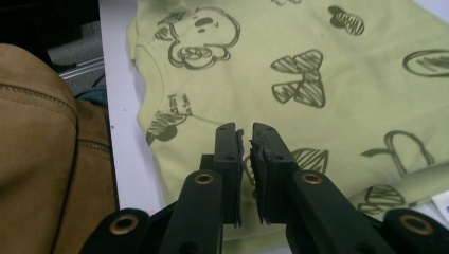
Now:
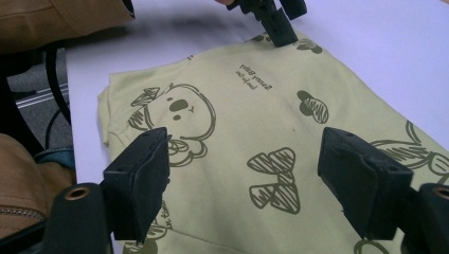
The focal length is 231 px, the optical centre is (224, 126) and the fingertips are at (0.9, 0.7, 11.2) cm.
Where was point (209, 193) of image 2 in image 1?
[230, 88]
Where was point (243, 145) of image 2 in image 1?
[267, 50]
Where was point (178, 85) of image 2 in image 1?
[204, 8]
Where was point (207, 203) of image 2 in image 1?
[227, 96]
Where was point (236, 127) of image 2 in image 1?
[261, 36]
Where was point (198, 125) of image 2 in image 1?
[223, 36]
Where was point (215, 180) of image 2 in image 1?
[237, 79]
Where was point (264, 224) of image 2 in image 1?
[285, 116]
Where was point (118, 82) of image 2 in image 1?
[146, 7]
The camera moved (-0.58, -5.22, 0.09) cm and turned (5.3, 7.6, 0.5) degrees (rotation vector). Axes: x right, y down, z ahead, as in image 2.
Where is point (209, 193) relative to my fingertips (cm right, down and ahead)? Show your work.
Match in image 1: (230, 88)
Lens distortion: small
Corrected for the turn = (230, 88) rotated by (-5.3, -7.6, -0.5) degrees = (199, 110)
Shift in y = 110 − 193 = -83 px
Pixels from centre = 110 − 126 = -16 px
Depth = (focal length × move down − pixels from centre × move ahead) / shift = (231 × (-5.22) − (-16) × 0.09) / (-83) = (-1205.82 − (-1.44)) / (-83) = -1204.38 / (-83) = 14.5 cm
Right of the camera = (x − centre x) × depth / focal length = (209 − 224) × 14.5 / 231 = -0.9 cm
Down from the camera = (y − centre y) × depth / focal length = (193 − 126) × 14.5 / 231 = 4.2 cm
From the fingertips = (right, down, depth) − fingertips = (-0.9, 4.2, 14.5) − (0.9, 0.7, 11.2) = (-1.8, 3.5, 3.3) cm
Would the fingertips close on that exact spot? no
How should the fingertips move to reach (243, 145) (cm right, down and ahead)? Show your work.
Match in image 1: (267, 50)
Lens distortion: small
Corrected for the turn = (267, 50) rotated by (-5.3, -7.6, -0.5) degrees = (235, 74)
Shift in y = 74 − 145 = -71 px
Pixels from centre = 74 − 126 = -52 px
Depth = (focal length × move down − pixels from centre × move ahead) / shift = (231 × (-5.22) − (-52) × 0.09) / (-71) = (-1205.82 − (-4.68)) / (-71) = -1201.14 / (-71) = 16.9 cm
Right of the camera = (x − centre x) × depth / focal length = (243 − 224) × 16.9 / 231 = 1.4 cm
Down from the camera = (y − centre y) × depth / focal length = (145 − 126) × 16.9 / 231 = 1.4 cm
From the fingertips = (right, down, depth) − fingertips = (1.4, 1.4, 16.9) − (0.9, 0.7, 11.2) = (0.5, 0.7, 5.7) cm
Would the fingertips close on that exact spot? no
